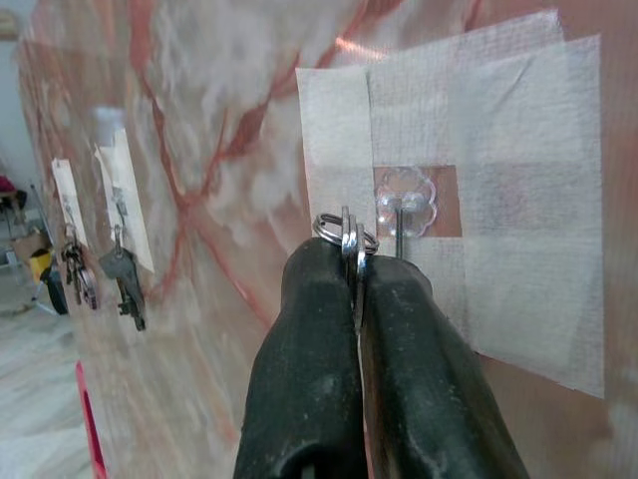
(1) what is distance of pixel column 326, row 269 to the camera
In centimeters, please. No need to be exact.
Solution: 8 cm.
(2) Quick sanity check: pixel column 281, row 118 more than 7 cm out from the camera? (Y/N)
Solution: Y.
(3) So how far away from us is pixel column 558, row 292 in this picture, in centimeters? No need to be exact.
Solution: 10 cm.
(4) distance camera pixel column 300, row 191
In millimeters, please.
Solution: 164 mm.
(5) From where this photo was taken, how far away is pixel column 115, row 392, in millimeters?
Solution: 537 mm.
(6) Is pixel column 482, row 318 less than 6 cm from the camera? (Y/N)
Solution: N.
